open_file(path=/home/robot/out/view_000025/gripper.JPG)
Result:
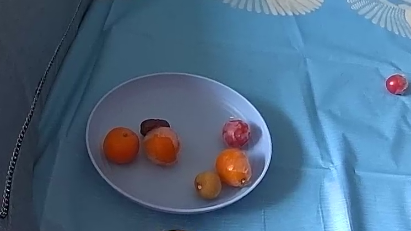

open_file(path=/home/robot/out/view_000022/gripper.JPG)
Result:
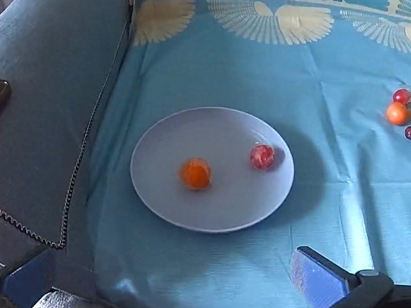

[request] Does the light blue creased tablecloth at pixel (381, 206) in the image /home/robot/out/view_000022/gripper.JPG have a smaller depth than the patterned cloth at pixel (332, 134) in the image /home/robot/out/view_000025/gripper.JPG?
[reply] yes
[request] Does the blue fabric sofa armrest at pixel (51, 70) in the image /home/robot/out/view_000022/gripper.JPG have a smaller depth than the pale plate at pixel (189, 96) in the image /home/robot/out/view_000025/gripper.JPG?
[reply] yes
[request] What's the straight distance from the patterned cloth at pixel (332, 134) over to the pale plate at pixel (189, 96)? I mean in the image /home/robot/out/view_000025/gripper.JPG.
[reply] 18.6 centimetres
